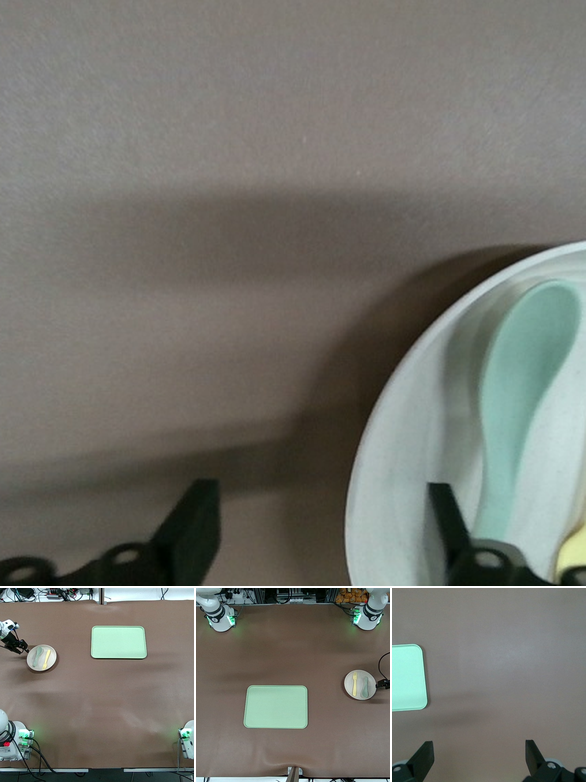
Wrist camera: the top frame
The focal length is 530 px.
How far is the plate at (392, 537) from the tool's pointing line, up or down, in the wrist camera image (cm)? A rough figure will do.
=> 3 centimeters down.
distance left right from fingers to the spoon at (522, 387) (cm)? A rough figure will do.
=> 8 centimeters to the right.
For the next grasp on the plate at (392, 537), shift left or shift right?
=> Right.
